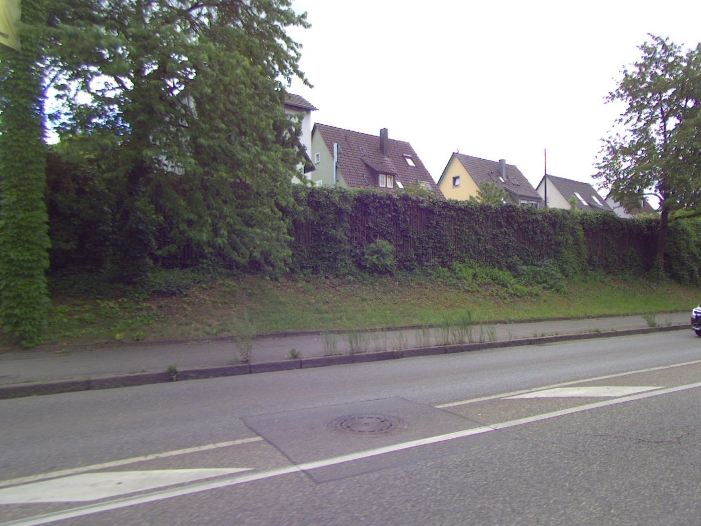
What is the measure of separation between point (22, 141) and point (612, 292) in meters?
21.4

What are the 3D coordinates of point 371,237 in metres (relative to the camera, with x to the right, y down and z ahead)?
(0.75, -0.88, 17.22)

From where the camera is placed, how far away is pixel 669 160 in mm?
20906

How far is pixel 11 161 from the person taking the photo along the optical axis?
8659 millimetres

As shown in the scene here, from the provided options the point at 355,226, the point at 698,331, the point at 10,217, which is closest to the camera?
the point at 10,217

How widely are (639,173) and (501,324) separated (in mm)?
14196

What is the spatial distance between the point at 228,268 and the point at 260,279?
3.41ft

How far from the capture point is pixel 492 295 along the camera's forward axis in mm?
17284

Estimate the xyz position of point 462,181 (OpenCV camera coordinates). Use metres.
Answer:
(11.69, -8.10, 50.39)

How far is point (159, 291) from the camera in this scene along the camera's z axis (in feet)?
39.0

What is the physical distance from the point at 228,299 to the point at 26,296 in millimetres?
4566

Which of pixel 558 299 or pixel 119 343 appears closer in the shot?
pixel 119 343

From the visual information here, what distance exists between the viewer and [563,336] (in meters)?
12.1

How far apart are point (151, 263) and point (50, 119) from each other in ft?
15.2

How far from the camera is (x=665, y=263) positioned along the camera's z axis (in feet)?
83.7

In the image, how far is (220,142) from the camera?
32.7 ft

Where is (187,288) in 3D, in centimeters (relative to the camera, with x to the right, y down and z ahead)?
(-410, 61, 1239)

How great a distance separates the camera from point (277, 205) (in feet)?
50.8

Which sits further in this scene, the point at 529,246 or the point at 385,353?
the point at 529,246

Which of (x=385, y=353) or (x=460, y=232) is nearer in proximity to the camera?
(x=385, y=353)

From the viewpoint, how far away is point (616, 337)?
468 inches

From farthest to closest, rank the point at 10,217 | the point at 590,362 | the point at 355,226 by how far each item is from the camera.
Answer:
the point at 355,226, the point at 10,217, the point at 590,362

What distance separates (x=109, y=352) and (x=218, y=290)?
15.0 feet
